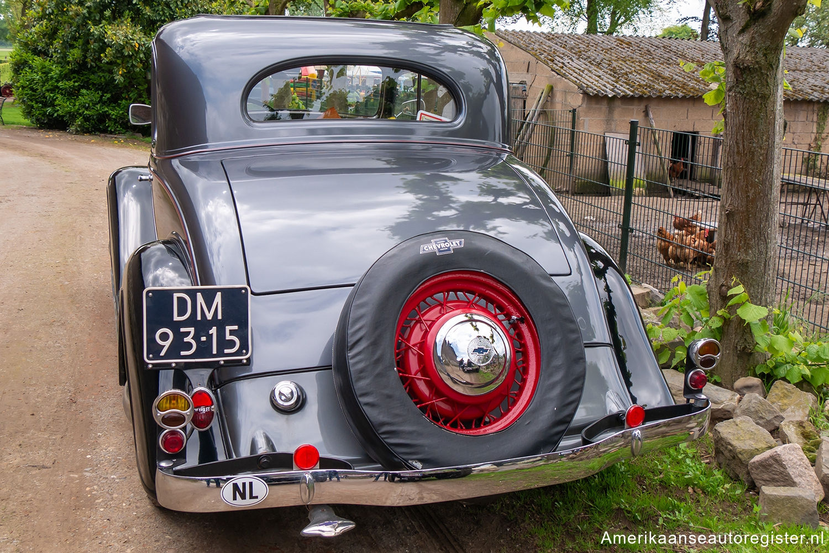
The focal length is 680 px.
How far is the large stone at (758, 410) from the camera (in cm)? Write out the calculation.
Endpoints: (738, 402), (783, 420)
Physical size ~ 25.4 cm
Size in the image = sqrt((783 - 738)**2 + (420 - 402)**2) = 48 px
Distance from the camera = focal length * physical size / size in the image = 680 * 25.4 / 48 = 359.8 cm
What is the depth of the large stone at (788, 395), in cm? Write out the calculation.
Endpoints: (771, 386), (817, 407)
Physical size ~ 28.7 cm
Size in the image = sqrt((817 - 771)**2 + (407 - 386)**2) = 51 px
Distance from the camera = focal length * physical size / size in the image = 680 * 28.7 / 51 = 382.7 cm
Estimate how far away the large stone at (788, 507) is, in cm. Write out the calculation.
Endpoints: (758, 502), (817, 509)
Physical size ~ 24.8 cm
Size in the image = sqrt((817 - 758)**2 + (509 - 502)**2) = 59 px
Distance from the camera = focal length * physical size / size in the image = 680 * 24.8 / 59 = 285.8 cm
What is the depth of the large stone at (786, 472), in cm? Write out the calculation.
Endpoints: (749, 472), (815, 472)
Physical size ~ 29.2 cm
Size in the image = 815 - 749 = 66 px
Distance from the camera = focal length * physical size / size in the image = 680 * 29.2 / 66 = 300.8 cm
